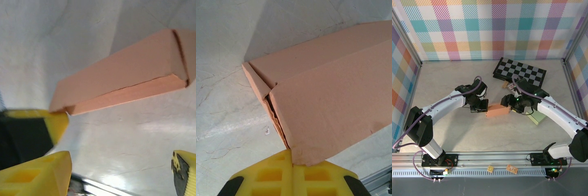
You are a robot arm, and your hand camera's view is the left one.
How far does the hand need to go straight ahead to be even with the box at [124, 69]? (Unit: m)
Roughly 0.06 m

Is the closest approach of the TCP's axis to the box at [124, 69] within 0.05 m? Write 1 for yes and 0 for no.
1

